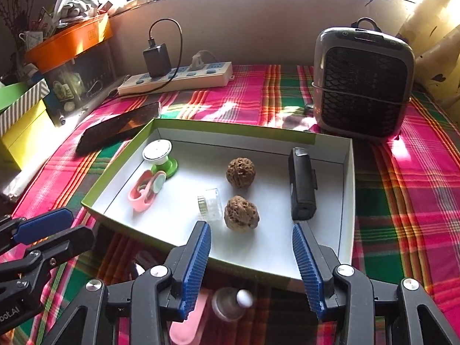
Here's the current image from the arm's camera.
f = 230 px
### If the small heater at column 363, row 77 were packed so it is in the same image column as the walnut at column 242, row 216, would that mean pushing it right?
no

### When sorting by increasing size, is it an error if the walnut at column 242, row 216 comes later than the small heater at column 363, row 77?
yes

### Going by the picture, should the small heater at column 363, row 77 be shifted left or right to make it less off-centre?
left

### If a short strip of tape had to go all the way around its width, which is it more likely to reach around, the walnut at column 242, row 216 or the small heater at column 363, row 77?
the walnut

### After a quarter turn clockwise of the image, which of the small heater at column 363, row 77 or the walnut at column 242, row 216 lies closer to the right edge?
the small heater

